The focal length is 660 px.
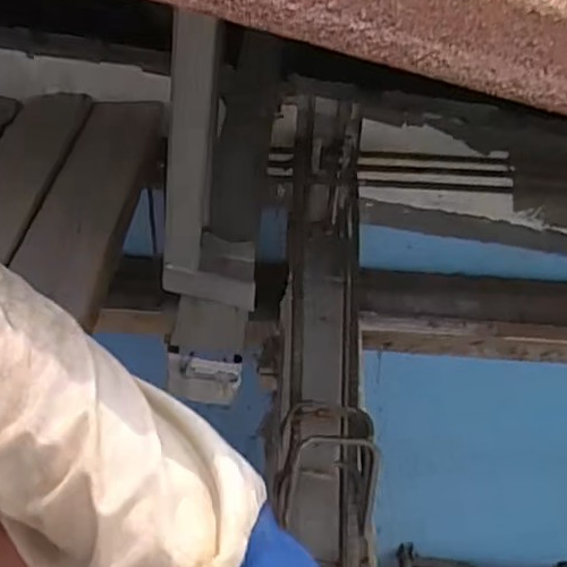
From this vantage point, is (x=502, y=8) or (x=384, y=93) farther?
(x=384, y=93)

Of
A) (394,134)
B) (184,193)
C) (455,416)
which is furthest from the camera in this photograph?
(455,416)

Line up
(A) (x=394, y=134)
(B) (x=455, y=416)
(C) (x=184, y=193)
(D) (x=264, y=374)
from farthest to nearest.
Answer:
1. (B) (x=455, y=416)
2. (D) (x=264, y=374)
3. (A) (x=394, y=134)
4. (C) (x=184, y=193)

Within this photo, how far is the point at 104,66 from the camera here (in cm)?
99.9

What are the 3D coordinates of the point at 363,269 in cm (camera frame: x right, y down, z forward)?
(14.3, -3.2, 124.5)

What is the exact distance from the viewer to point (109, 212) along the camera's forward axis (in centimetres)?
80.6

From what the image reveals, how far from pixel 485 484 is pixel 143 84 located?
142.8 centimetres

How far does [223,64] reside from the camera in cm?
107.5

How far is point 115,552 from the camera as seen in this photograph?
0.27 m

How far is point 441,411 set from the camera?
1.82 metres

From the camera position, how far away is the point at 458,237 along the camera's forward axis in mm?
1207

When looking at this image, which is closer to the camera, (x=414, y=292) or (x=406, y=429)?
(x=414, y=292)

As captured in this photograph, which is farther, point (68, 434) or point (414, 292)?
point (414, 292)

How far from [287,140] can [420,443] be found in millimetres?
1115

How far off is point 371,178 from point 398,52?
2.367 ft

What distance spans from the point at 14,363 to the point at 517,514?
1857 mm

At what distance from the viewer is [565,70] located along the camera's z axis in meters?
0.28

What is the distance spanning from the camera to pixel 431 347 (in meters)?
1.18

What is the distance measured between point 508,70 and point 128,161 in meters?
0.66

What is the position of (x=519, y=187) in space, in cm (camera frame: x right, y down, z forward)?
(38.5, -16.3, 112.2)

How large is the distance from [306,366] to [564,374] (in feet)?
3.17

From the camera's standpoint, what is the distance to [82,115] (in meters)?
1.01

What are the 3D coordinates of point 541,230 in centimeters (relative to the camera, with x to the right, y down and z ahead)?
(44.2, -9.8, 119.0)
